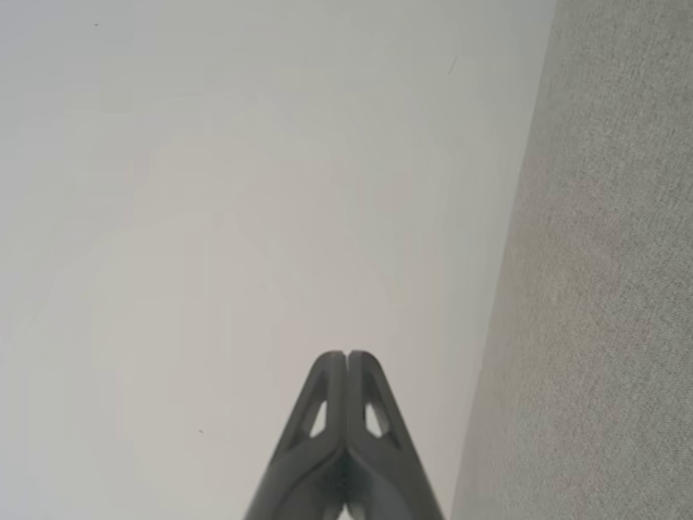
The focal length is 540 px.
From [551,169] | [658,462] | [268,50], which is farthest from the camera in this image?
[268,50]

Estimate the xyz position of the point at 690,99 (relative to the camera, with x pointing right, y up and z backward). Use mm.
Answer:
(118, 55, -183)

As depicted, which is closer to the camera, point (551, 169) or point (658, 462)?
point (658, 462)

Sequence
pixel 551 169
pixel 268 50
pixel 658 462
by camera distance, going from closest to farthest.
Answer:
pixel 658 462
pixel 551 169
pixel 268 50

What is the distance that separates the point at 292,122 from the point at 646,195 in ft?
1.257

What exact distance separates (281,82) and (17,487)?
2.049ft

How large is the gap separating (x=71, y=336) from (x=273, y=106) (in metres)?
0.346

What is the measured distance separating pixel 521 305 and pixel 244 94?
13.21 inches

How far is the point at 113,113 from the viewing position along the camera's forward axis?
508mm

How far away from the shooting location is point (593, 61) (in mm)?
255

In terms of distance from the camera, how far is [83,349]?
0.609 m

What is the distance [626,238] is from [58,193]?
1.680ft

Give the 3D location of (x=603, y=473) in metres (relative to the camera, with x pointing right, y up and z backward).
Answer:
(0.113, -0.094, -0.232)

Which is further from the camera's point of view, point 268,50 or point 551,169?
point 268,50

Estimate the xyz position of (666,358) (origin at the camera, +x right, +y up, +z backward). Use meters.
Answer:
(0.115, -0.035, -0.191)

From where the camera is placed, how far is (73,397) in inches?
24.99

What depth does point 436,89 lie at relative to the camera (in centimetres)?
53.5

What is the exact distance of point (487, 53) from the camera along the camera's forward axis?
1.739 ft

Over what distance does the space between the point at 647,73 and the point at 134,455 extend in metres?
0.696

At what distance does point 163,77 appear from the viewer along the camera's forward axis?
1.664ft

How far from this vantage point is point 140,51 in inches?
19.44

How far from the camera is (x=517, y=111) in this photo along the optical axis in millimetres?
558

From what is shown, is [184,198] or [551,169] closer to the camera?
[551,169]
